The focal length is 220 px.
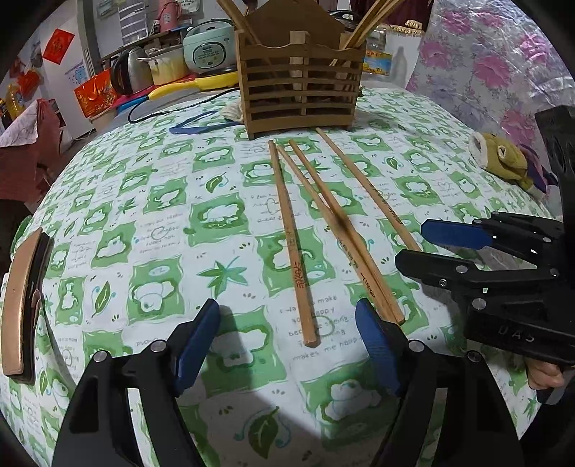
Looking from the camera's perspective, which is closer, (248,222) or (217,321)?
(217,321)

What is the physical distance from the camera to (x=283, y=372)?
0.10m

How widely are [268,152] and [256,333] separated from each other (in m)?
0.18

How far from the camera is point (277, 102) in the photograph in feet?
0.72

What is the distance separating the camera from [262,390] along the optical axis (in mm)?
93

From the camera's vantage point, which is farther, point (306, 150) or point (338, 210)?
point (306, 150)

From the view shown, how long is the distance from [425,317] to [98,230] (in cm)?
27.8

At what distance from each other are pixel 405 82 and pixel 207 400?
1.01m

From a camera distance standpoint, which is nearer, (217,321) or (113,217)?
(217,321)

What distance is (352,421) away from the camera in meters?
0.08

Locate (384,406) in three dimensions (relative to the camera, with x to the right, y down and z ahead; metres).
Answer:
(0.050, 0.085, 0.085)

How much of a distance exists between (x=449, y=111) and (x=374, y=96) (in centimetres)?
35.6

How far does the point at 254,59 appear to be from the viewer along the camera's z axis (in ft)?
0.55

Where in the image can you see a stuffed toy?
[501,158]

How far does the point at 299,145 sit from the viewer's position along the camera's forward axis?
231 millimetres

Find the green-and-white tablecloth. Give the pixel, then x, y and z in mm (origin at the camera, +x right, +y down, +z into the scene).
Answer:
[151,201], at (-127, -40, 174)

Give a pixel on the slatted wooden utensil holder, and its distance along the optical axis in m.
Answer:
[302, 90], 0.209 m

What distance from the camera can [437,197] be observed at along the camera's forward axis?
184 millimetres

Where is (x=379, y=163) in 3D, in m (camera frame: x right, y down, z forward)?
(0.098, -0.088, 0.214)

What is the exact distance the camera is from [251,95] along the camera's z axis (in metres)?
0.20
